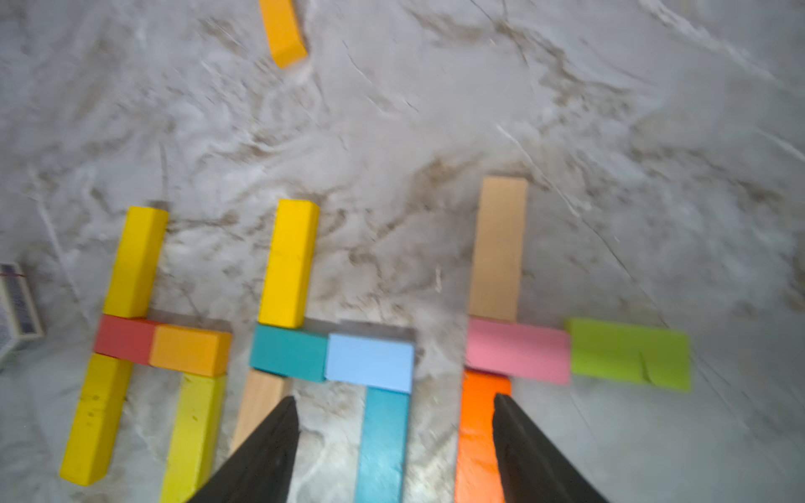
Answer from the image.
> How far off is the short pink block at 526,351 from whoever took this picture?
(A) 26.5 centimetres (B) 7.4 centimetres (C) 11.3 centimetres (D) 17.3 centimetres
D
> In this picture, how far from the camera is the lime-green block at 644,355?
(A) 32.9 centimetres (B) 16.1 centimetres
B
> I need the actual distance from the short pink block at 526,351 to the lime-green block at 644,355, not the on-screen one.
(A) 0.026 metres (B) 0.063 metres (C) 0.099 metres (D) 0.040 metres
B
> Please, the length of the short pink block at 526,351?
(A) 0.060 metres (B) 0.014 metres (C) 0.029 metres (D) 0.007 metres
A
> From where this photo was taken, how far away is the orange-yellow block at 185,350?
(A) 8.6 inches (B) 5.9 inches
A
